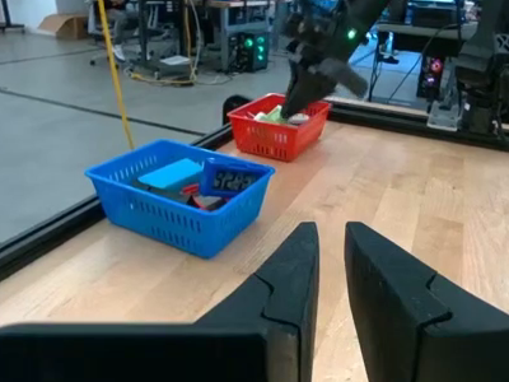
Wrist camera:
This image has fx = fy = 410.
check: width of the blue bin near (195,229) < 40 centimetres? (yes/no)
yes
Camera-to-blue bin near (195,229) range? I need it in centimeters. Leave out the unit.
35.5
